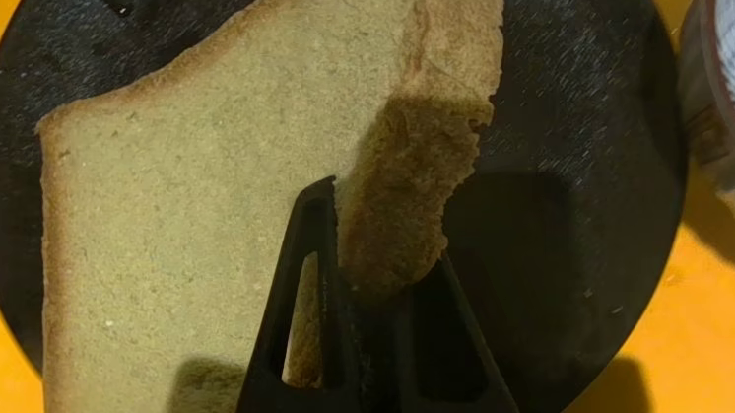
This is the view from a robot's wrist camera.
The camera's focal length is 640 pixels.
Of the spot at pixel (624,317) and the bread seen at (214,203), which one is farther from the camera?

The spot at pixel (624,317).

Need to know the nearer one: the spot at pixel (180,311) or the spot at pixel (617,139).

The spot at pixel (180,311).

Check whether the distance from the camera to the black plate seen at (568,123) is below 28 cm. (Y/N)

Y.

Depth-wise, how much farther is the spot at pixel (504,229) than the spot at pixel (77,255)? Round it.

About 3 cm.

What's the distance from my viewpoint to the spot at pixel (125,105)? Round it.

About 14 cm.

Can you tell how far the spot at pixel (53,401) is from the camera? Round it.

About 14 cm.

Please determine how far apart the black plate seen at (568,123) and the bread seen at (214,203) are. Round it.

About 10 cm.

